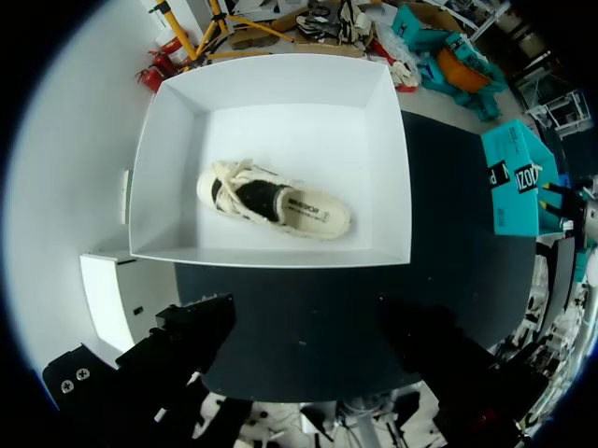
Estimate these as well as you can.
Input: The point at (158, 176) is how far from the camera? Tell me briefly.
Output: Somewhere near 26.3 centimetres.
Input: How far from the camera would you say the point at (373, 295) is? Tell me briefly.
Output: The depth is 34.7 centimetres.
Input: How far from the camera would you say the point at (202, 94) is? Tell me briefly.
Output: 27.6 centimetres from the camera.
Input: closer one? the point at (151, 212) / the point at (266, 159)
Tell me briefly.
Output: The point at (151, 212) is the nearer one.
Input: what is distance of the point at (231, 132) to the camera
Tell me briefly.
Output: It's roughly 33.8 centimetres from the lens.
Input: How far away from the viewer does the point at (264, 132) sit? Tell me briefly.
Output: About 33.9 centimetres.
